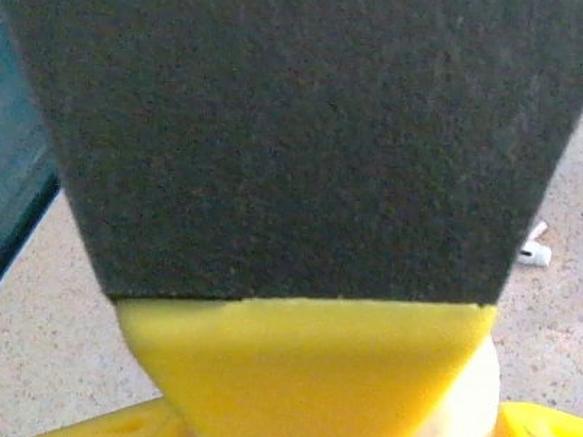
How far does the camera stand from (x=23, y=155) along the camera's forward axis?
61.1 centimetres

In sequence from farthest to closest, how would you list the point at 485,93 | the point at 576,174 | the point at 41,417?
1. the point at 41,417
2. the point at 576,174
3. the point at 485,93

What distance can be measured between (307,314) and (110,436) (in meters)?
0.040

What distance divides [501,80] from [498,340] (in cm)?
30.0

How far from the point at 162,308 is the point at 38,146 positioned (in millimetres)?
634

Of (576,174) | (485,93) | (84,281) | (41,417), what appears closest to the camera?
(485,93)

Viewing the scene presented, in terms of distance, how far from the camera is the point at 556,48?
0.043 m

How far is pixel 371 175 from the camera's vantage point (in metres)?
0.046

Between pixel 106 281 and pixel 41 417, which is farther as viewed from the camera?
pixel 41 417

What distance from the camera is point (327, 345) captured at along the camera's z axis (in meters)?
0.049

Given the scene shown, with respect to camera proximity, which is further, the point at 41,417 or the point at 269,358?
the point at 41,417

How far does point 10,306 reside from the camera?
0.536 meters

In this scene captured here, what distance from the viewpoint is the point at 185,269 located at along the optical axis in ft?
0.159

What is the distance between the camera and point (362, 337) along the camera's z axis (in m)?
0.049

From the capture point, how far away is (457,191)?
0.046 meters

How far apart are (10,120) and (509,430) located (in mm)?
625

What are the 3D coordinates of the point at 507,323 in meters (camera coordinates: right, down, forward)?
(0.125, 0.061, 0.317)

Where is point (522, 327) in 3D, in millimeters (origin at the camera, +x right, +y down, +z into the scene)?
(132, 63, 312)

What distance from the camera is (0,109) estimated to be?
23.13 inches

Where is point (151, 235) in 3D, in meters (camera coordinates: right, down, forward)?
(-0.012, 0.001, 0.048)

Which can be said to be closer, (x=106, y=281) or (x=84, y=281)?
(x=106, y=281)

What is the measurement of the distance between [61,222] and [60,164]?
57.0 centimetres

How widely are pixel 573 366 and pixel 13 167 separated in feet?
1.815
